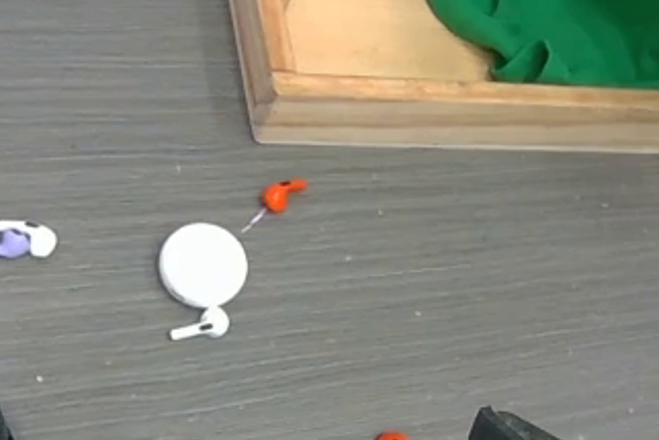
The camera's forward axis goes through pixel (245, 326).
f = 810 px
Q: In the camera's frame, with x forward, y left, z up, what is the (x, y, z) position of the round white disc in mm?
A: (446, 24, 39)
